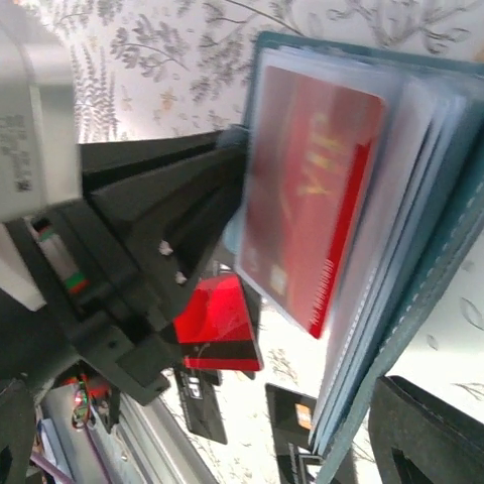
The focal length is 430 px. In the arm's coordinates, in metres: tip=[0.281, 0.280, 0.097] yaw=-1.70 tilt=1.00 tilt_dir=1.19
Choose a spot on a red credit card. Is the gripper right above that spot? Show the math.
Red credit card: at (316, 145)
Spot straight below the gripper: (436, 311)
Offset right in the picture: about -0.029 m
Offset up in the picture: about 0.054 m
Picture right, in the arm's axes = (cos(yaw), sin(yaw)) = (cos(-1.70), sin(-1.70)) = (-0.129, -0.992)
Picture up, in the arm's axes = (-sin(yaw), cos(yaw)) = (0.992, -0.129)
Move = offset right * picture right + offset up * picture up = -0.029 * (-0.129, -0.992) + 0.054 * (0.992, -0.129) = (0.057, 0.022) m
New position = tip + move = (0.281, 0.280) + (0.057, 0.022) = (0.338, 0.302) m
Length of the move = sqrt(0.057^2 + 0.022^2) = 0.061 m
Lined up (within 0.02 m)? 0.061 >= 0.02, so no
